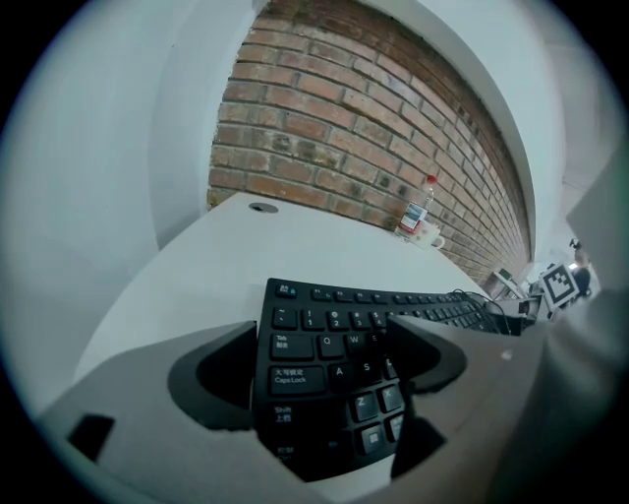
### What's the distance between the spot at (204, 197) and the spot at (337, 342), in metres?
approx. 0.465 metres

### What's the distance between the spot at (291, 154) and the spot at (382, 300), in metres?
approx. 0.384 metres

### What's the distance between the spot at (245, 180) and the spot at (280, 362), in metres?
approx. 0.414 metres

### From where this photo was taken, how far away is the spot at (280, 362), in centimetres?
approx. 7.5 centimetres

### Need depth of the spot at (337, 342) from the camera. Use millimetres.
approx. 93 millimetres

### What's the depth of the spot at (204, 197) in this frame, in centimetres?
approx. 34.4 centimetres

